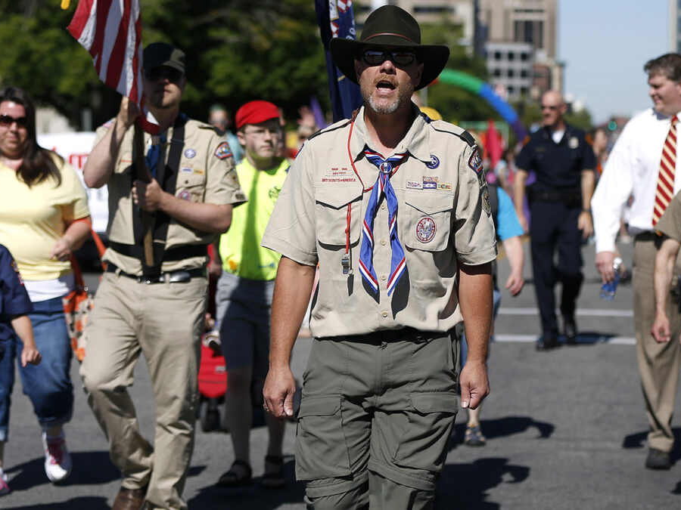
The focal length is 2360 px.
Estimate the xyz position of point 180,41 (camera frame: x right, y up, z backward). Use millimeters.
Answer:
(-5259, 7037, -77665)

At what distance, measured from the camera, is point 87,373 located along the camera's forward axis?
11147 millimetres

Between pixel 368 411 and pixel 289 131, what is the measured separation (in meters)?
67.6

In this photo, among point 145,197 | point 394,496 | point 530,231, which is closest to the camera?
point 394,496

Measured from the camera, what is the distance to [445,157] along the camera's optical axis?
8.36 metres

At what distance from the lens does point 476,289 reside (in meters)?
8.45

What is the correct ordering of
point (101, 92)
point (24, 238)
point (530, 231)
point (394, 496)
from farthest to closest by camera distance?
point (101, 92) → point (530, 231) → point (24, 238) → point (394, 496)

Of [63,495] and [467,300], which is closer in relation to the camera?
[467,300]

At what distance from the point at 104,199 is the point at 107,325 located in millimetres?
21614

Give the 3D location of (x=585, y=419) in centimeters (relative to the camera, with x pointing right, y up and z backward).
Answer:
(175, -118, -1688)

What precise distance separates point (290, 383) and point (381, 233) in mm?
636

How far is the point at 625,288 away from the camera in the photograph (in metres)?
34.3

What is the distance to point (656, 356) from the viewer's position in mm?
14398

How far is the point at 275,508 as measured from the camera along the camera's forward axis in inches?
490

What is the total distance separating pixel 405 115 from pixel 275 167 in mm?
5663

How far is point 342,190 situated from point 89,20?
2.82 meters

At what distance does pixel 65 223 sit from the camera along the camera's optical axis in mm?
13310

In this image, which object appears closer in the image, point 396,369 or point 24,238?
point 396,369

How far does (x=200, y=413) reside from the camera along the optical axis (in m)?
16.7

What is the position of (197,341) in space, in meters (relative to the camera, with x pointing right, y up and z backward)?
(-0.70, -0.43, -11.65)

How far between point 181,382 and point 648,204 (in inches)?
166

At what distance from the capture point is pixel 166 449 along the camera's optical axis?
11.3 meters

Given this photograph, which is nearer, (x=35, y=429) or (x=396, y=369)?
(x=396, y=369)
